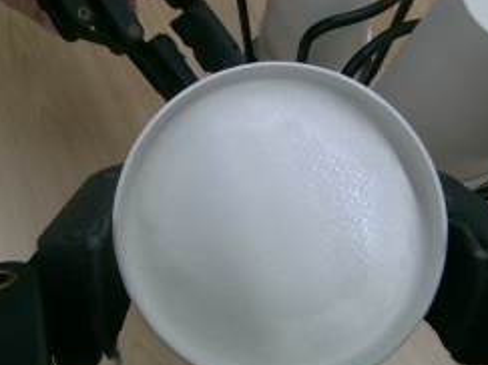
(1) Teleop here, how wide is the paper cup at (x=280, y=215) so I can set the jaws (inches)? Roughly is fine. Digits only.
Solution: 2
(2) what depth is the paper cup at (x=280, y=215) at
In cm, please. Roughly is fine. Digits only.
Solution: 8
